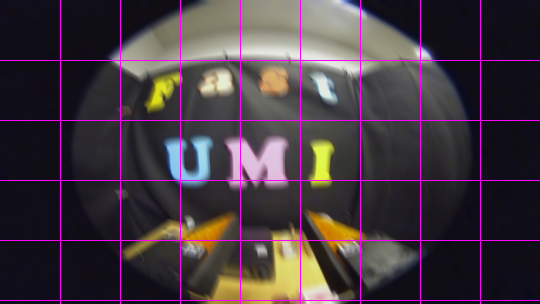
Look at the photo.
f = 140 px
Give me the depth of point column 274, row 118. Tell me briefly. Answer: The depth of point column 274, row 118 is 84.3 centimetres.
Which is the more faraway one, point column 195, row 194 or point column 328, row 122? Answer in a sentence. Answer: Of the pair point column 195, row 194 and point column 328, row 122, the one farther out is point column 328, row 122.
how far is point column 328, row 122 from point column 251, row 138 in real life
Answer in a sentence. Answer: Point column 251, row 138 and point column 328, row 122 are 56.0 centimetres apart.
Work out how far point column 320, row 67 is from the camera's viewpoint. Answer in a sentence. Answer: Point column 320, row 67 has a depth from the camera of 94.5 centimetres.
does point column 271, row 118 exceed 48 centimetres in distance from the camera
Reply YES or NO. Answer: YES
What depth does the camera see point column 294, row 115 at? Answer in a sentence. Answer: The distance between the lens and point column 294, row 115 is 86.9 centimetres.
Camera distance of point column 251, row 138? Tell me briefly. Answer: Point column 251, row 138 is at a depth of 81.8 centimetres.
